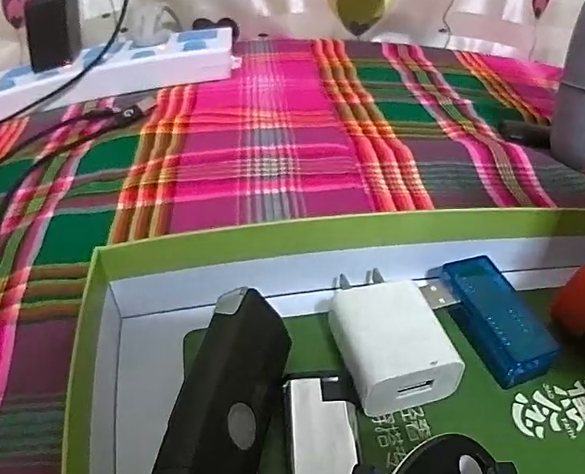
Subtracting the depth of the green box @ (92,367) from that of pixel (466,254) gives 0.049 metres.
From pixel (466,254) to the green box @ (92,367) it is 0.144 metres.
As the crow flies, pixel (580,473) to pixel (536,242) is 0.100 metres.
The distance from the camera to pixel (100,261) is 0.165 metres.
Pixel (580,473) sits 0.125 metres from the camera.
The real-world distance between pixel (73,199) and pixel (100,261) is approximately 0.103 metres.
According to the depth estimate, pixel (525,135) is 0.309 metres from the camera.
